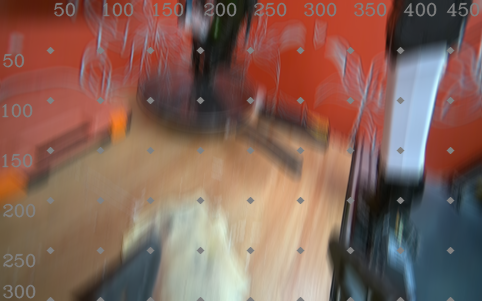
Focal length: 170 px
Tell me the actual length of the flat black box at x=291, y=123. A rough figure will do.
About 249mm.
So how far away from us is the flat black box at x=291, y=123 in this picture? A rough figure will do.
About 574mm.
